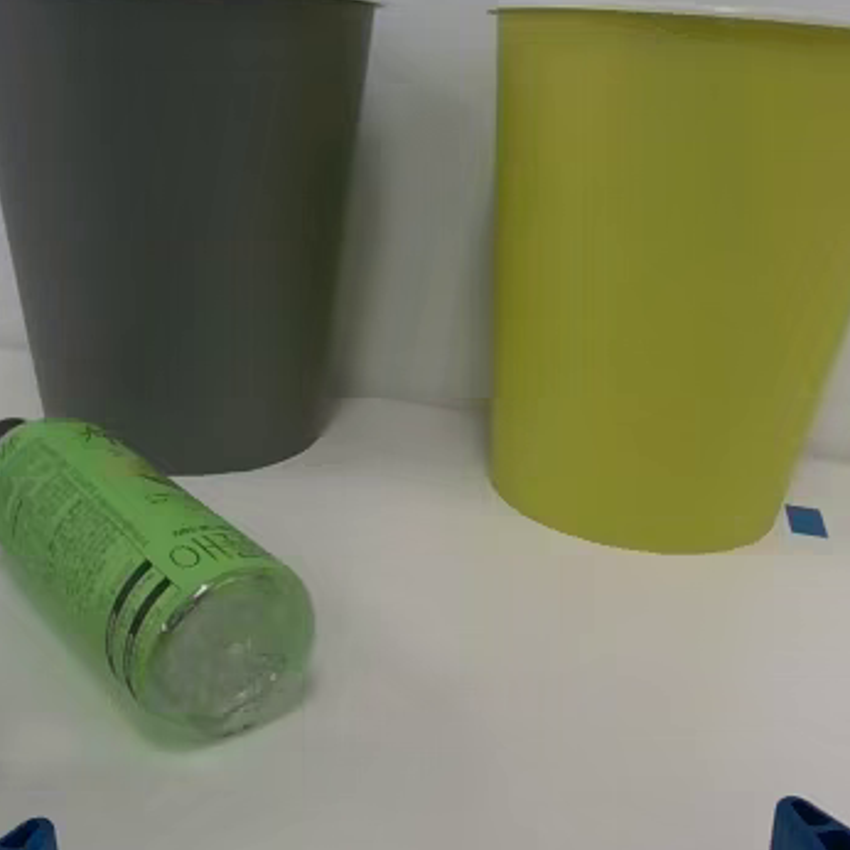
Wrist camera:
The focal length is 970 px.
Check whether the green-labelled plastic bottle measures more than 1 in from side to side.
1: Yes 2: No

1

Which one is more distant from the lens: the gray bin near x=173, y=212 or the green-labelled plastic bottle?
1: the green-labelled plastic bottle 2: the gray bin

2

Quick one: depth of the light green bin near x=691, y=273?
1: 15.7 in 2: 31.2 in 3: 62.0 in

1

